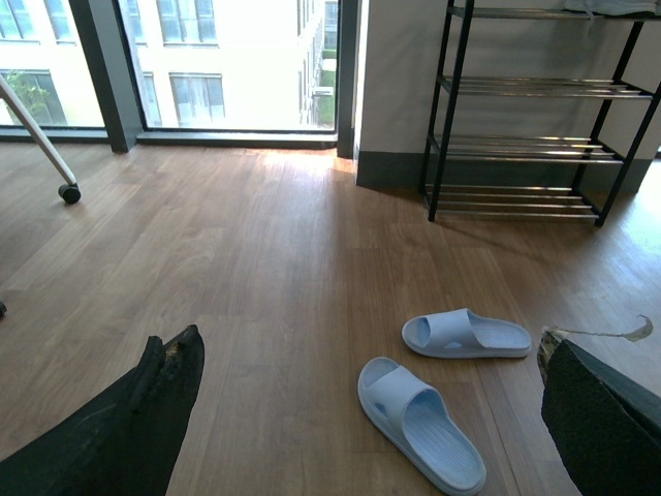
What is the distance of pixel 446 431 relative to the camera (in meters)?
0.61

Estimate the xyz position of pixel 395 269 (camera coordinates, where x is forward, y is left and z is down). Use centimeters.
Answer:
(98.6, -15.4, 3.6)

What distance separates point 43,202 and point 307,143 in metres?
0.94

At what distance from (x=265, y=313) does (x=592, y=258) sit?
2.752 ft

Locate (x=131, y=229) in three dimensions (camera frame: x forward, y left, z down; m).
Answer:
(1.114, 0.539, -0.066)

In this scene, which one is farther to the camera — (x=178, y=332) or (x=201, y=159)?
(x=201, y=159)

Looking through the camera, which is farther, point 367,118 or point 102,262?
point 367,118

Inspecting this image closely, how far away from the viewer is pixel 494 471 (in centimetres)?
59.7

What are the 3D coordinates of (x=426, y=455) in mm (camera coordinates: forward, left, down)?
(574, -134, 281)

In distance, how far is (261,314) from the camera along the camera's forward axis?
32.99 inches

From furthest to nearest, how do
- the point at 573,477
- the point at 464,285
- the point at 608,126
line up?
the point at 608,126, the point at 464,285, the point at 573,477

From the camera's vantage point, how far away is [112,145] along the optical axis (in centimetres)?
164.1

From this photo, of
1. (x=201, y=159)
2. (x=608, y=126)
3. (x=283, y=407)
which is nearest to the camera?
(x=283, y=407)

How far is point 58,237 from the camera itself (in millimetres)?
1070

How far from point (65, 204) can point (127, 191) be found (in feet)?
0.58

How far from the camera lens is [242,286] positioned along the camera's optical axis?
91.2 centimetres

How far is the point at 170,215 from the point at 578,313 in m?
1.06

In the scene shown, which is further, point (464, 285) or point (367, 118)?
point (367, 118)

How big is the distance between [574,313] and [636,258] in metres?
0.36

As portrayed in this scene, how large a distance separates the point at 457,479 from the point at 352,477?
143 mm

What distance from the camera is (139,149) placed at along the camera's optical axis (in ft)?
5.50

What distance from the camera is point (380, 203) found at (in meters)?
1.30

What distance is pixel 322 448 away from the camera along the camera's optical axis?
2.007 ft
